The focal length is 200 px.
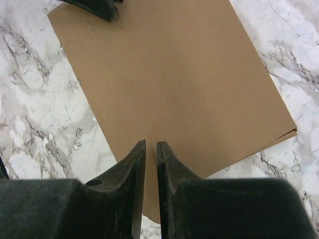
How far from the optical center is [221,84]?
176 mm

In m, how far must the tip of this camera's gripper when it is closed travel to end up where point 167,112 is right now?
0.04

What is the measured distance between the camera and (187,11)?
0.18m

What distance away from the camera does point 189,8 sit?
0.594 ft

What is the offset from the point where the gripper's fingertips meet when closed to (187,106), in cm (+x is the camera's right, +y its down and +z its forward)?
(3.0, -3.1, 2.3)

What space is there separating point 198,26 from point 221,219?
0.601ft

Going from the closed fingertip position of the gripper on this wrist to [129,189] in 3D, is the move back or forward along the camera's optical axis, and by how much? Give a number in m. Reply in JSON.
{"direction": "back", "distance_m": 0.086}

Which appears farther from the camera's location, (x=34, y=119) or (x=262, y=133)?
(x=34, y=119)

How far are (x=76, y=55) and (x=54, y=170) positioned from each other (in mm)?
163

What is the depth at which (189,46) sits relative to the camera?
17.8 centimetres

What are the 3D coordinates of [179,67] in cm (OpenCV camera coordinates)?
(1.7, -4.7, 17.5)

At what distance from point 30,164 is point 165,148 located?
22.8cm

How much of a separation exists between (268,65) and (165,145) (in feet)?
0.53

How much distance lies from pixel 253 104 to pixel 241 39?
0.204 feet

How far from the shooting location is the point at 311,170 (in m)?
0.21

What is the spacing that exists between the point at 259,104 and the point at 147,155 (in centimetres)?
11.1

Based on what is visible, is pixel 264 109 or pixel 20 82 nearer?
pixel 264 109

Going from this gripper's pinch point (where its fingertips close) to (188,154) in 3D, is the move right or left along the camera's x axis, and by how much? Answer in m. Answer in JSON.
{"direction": "right", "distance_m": 0.031}

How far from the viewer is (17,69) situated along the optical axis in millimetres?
260

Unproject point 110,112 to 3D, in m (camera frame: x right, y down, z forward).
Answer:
(-0.043, -0.007, 0.167)

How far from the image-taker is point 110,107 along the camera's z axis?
0.17 meters

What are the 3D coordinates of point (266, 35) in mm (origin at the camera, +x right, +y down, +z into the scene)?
(115, -92, 211)

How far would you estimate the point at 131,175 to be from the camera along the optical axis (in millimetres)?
85

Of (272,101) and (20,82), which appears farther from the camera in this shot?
(20,82)

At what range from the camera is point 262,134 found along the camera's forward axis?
17.6cm
